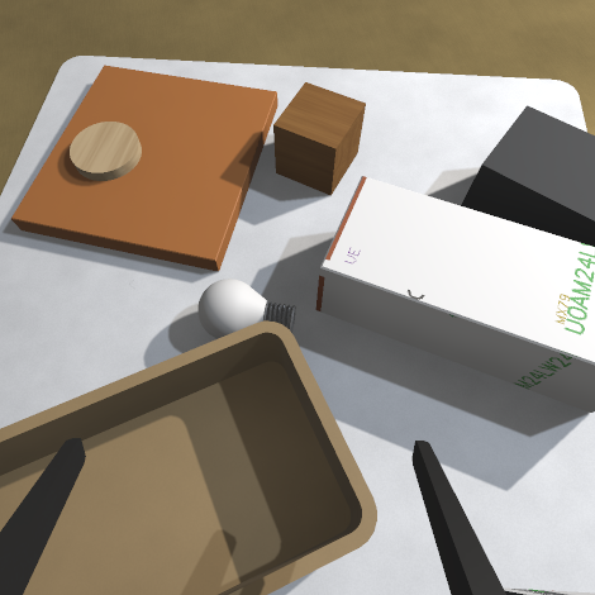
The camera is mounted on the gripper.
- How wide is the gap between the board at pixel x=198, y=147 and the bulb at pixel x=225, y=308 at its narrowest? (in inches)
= 0.7
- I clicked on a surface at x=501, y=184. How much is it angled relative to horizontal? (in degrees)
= 90
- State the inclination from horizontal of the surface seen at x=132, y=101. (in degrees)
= 0
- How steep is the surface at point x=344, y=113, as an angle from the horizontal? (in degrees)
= 0
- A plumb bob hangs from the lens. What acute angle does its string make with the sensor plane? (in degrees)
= 63
